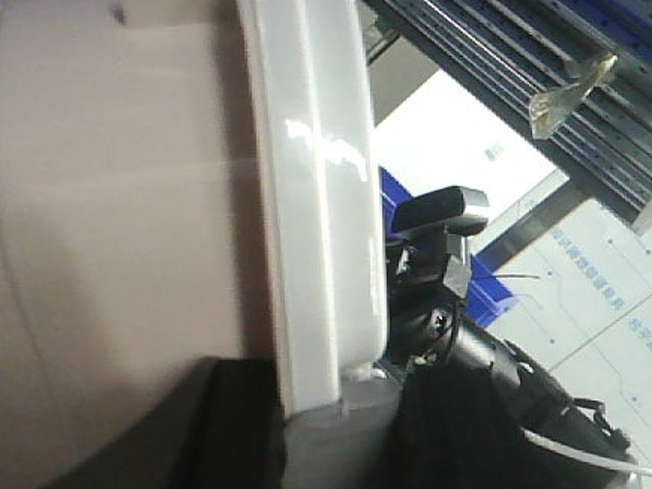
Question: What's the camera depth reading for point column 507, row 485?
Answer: 82 mm.

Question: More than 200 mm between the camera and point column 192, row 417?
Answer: Nope.

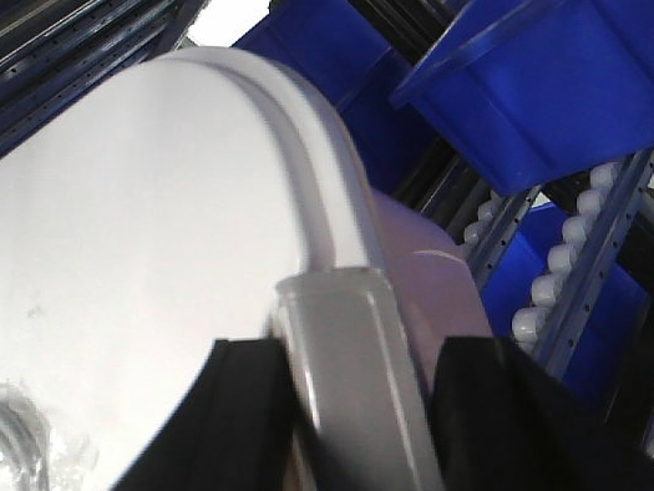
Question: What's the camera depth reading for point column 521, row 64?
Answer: 522 mm.

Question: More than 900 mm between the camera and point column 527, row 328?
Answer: Nope.

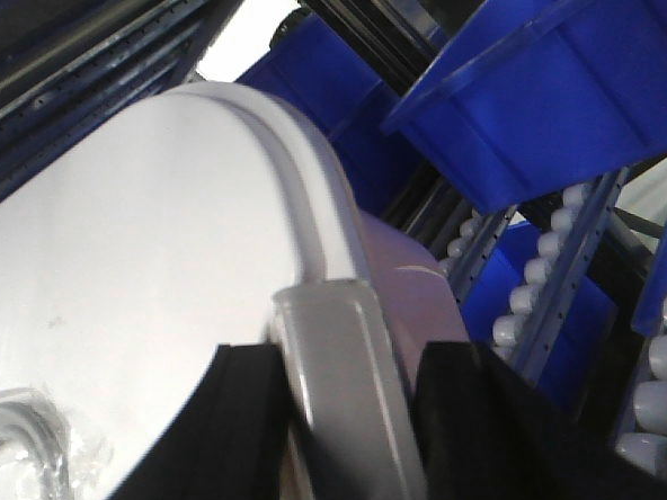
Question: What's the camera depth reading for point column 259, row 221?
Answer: 147 mm.

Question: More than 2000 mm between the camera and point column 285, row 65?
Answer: Nope.

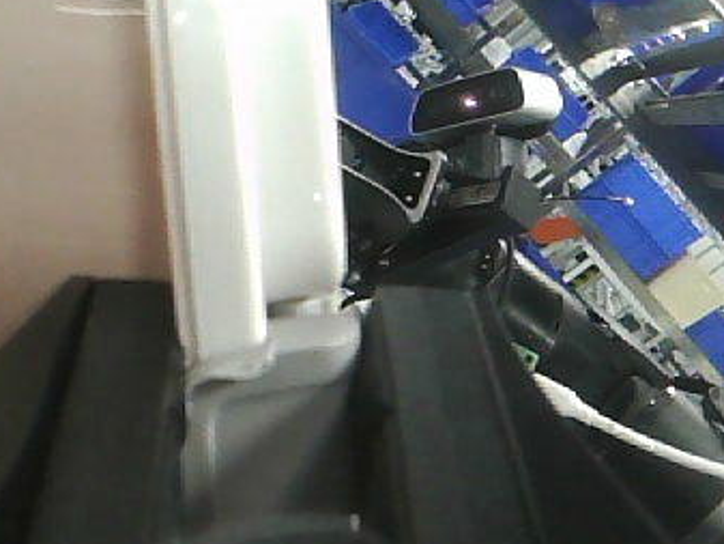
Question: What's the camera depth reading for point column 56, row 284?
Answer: 108 mm.

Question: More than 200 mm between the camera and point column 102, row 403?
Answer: Nope.

